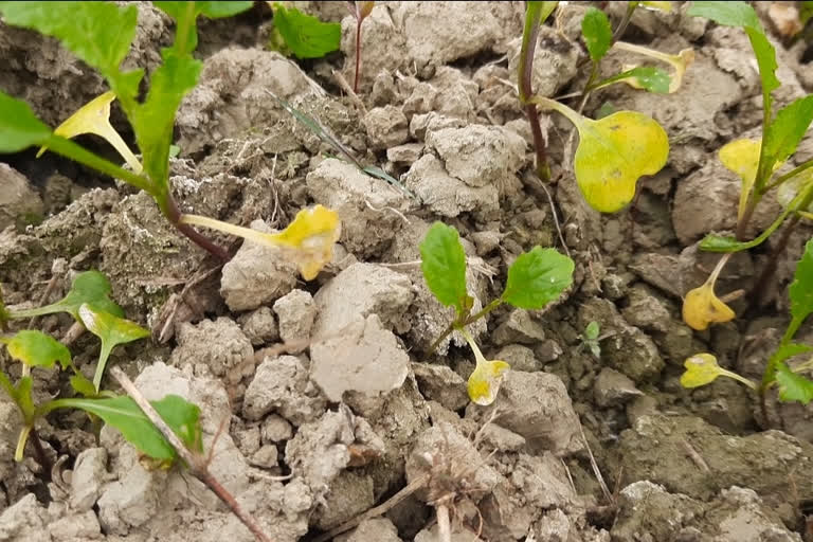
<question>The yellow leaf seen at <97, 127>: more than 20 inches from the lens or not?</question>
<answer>No.</answer>
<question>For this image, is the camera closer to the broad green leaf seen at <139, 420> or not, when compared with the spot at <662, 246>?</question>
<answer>Yes.</answer>
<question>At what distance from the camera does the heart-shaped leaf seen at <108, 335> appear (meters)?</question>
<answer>The range from the camera to the heart-shaped leaf seen at <108, 335> is 0.267 meters.</answer>
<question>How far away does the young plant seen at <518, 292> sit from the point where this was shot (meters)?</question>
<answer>The estimated depth of the young plant seen at <518, 292> from the camera is 0.271 meters.</answer>
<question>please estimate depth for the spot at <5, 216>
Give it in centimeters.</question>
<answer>The depth of the spot at <5, 216> is 30.6 centimeters.</answer>
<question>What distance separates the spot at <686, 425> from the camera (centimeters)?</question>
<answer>In camera coordinates, the spot at <686, 425> has a depth of 28.3 centimeters.</answer>
